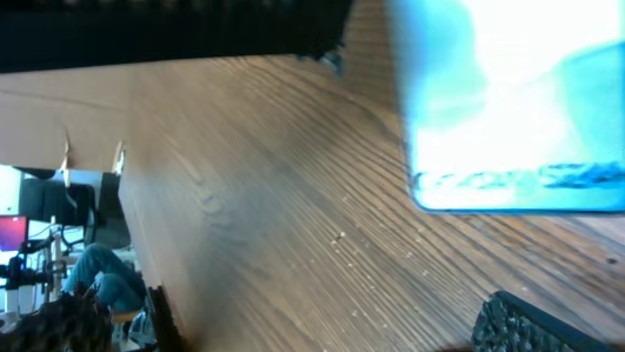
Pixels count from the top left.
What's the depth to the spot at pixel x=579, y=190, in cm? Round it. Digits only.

14

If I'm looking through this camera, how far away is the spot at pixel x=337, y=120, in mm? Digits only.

255

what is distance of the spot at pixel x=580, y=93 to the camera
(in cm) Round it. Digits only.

14

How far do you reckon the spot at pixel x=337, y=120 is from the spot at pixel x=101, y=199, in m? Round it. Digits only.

3.80

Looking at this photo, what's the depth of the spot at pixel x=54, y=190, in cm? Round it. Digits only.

326

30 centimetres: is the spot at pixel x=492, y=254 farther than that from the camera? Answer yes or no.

No.

